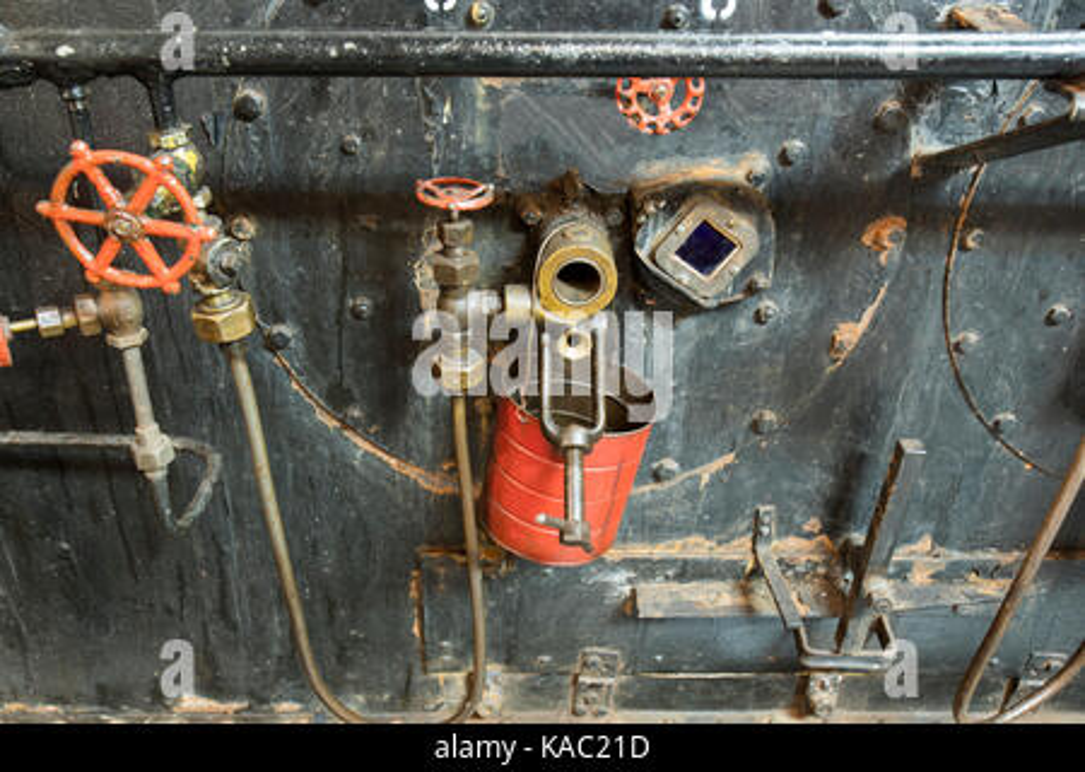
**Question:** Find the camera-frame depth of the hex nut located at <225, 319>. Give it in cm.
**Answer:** 120.9

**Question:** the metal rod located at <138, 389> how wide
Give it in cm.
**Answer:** 1.8

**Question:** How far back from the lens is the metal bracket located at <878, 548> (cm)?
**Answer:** 142.8

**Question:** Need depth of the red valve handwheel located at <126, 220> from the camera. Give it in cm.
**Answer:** 113.9

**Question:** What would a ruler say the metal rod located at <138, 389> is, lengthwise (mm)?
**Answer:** 78

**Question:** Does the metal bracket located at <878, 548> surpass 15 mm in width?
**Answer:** yep

